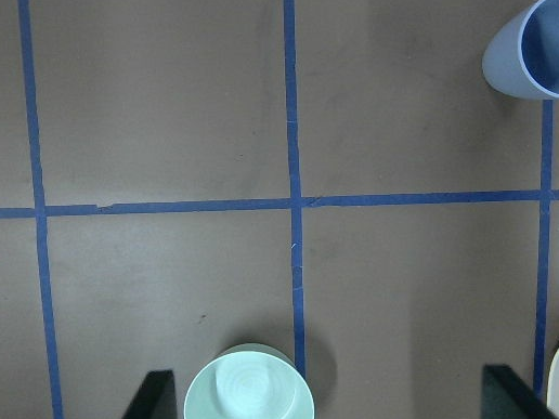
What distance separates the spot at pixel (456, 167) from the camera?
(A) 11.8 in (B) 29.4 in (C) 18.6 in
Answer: (C)
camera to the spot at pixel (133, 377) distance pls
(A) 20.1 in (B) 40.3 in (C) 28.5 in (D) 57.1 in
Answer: (A)
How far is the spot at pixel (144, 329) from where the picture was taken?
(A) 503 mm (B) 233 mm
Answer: (A)
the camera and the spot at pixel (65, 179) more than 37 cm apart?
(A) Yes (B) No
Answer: (A)
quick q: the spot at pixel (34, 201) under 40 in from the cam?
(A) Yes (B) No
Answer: (A)
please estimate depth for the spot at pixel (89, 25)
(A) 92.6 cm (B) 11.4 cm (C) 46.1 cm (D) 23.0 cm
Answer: (C)
